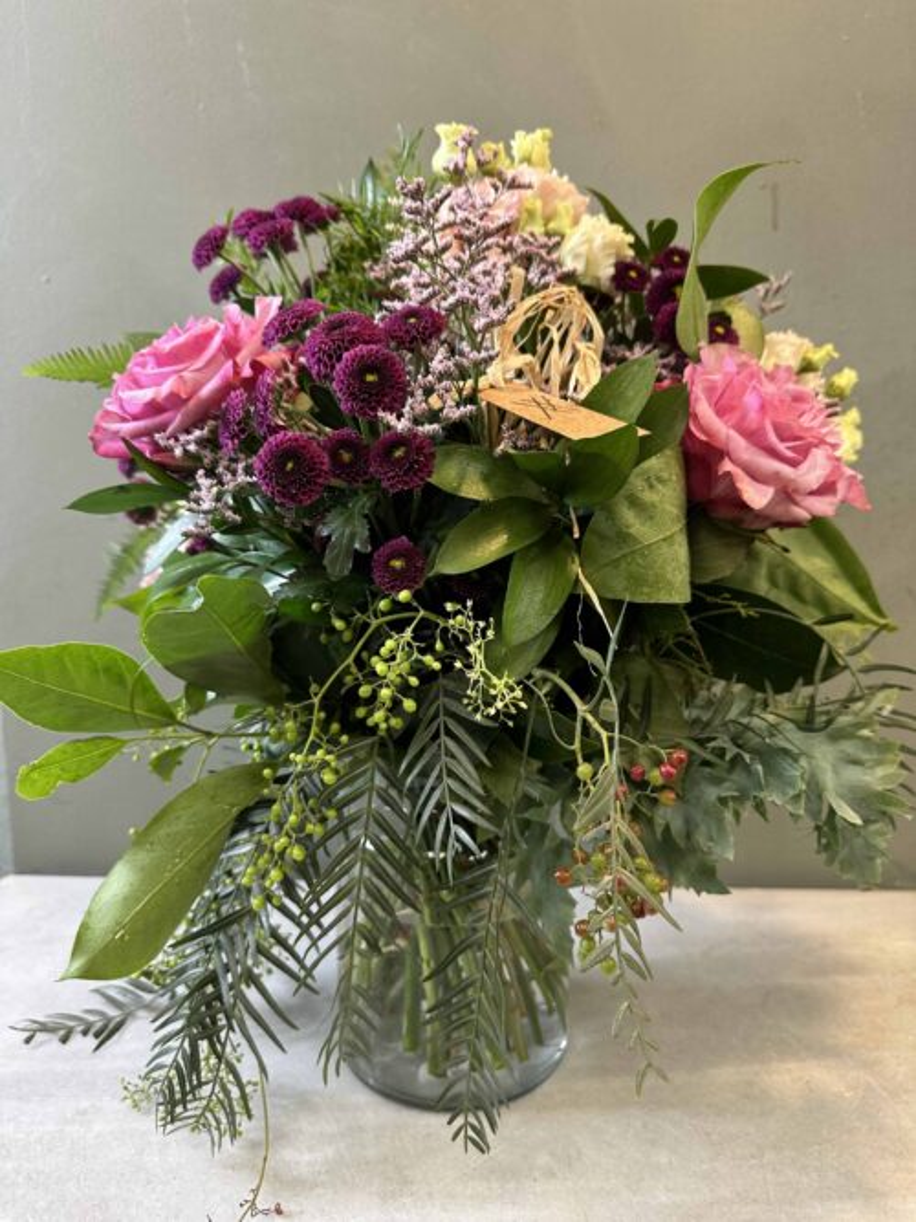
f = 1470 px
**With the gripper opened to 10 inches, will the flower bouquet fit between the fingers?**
nope

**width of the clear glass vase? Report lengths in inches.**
5.0 inches

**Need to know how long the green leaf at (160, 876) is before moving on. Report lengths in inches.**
5.0 inches

